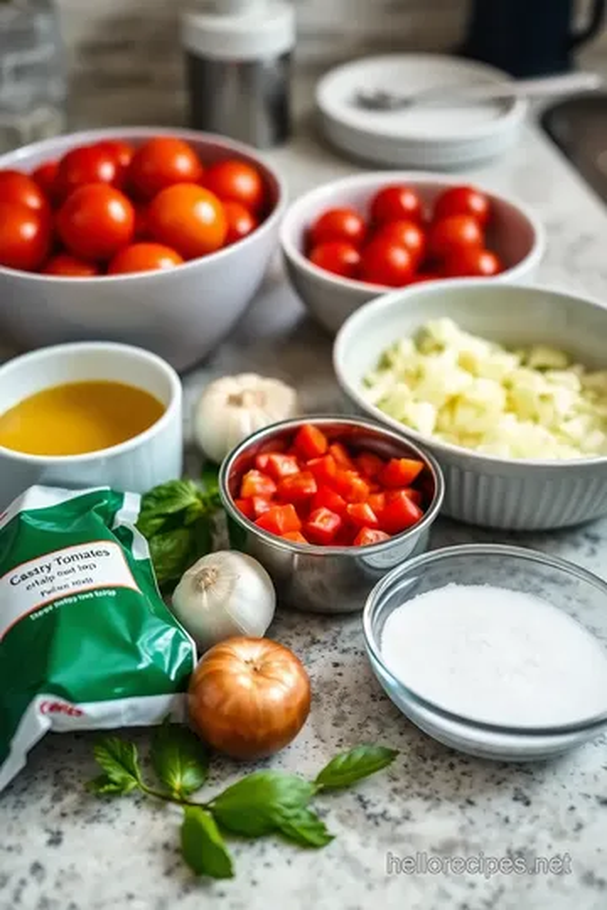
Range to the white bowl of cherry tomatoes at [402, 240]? Around 108.9 cm
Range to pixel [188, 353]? Around 104.2 cm
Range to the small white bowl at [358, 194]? Around 115.7 cm
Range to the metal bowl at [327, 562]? Around 87.7 cm
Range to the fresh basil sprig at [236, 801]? Around 79.8 cm
